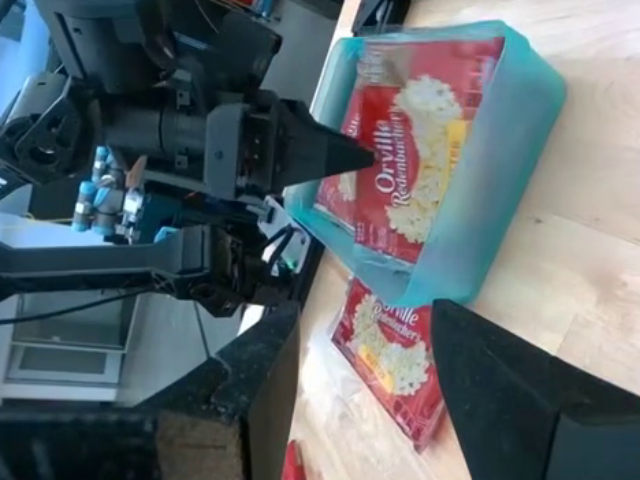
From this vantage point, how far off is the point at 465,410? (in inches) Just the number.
3.3
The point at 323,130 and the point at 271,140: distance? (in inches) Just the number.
1.8
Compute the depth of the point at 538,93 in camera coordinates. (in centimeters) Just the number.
26.1
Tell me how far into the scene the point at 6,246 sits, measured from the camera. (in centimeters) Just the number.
46.2
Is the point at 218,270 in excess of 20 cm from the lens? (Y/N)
Y
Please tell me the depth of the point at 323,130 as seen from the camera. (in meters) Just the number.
0.316
